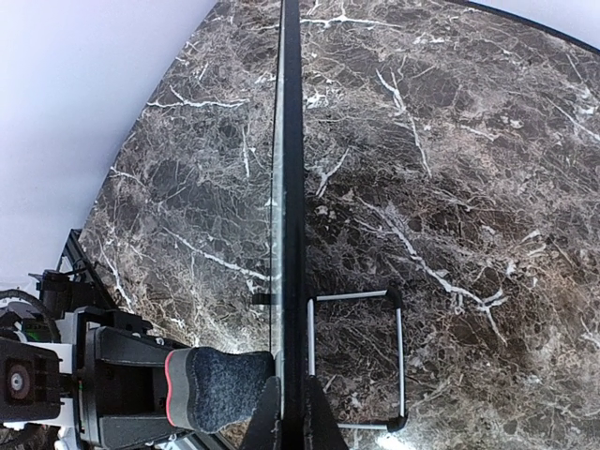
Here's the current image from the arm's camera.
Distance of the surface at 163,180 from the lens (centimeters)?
~52.2 centimeters
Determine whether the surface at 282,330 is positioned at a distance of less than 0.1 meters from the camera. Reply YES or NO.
YES
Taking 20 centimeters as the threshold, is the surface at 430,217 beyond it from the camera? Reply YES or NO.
YES
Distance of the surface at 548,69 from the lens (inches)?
~11.0 inches
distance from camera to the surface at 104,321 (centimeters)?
~16.9 centimeters
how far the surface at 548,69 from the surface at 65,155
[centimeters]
~86.1 centimeters
